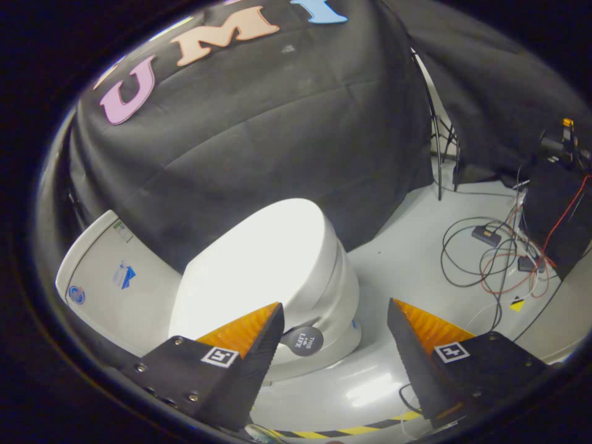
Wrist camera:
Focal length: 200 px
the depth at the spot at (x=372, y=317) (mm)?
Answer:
Estimated at 544 millimeters.
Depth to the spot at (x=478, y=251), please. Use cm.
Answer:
The spot at (x=478, y=251) sits about 46.1 centimeters away.
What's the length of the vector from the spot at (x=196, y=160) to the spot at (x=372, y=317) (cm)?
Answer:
approx 82.0 centimeters
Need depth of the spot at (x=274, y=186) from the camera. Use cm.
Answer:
It's about 66.1 centimeters away.
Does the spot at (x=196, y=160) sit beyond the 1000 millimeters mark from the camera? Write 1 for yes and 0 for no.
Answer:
0
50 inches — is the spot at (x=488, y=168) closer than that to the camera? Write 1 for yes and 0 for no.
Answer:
1
